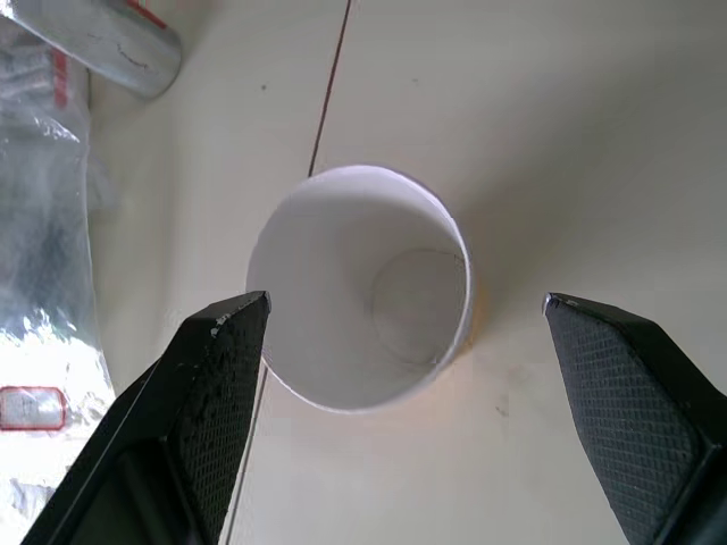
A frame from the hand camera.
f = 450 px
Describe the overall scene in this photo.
A white cup, open end toward the camera, is on a pale surface crossed by a thin dark line. Two black gripper fingers with textured inner pads reach in from the lower left and right. Along the left edge there is a shiny clear plastic bag and a silvery cylindrical object with red markings.
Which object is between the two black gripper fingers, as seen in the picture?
The white cup
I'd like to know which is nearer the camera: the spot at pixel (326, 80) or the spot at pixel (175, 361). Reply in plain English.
Going with the spot at pixel (175, 361).
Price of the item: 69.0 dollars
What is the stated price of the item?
The item's price is 69.0 dollars.
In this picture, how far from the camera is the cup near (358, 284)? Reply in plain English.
Close to 202 mm.
